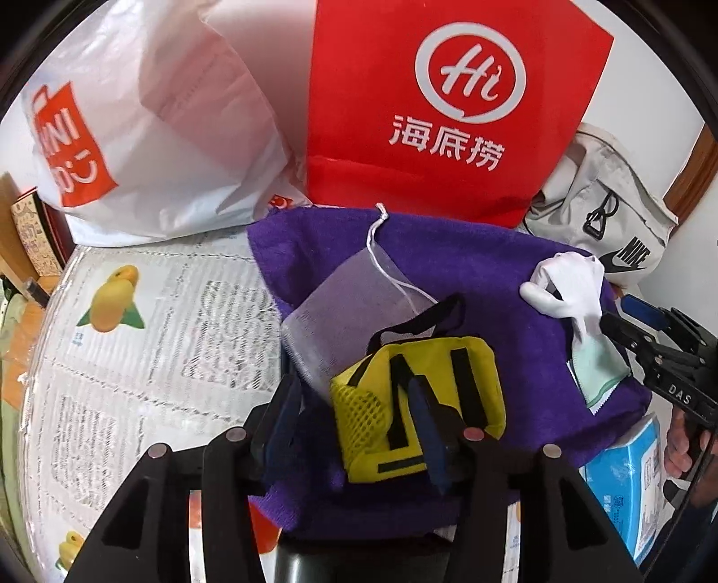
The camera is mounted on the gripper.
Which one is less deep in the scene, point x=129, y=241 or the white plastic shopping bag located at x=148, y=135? The white plastic shopping bag located at x=148, y=135
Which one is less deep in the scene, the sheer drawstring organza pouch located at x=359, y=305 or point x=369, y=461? Point x=369, y=461
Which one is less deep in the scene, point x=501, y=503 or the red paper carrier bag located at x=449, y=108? Point x=501, y=503
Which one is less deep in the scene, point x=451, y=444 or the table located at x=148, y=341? Point x=451, y=444
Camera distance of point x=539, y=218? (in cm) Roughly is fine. Around 27 centimeters
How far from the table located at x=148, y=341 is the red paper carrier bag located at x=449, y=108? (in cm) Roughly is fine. Around 28 centimeters
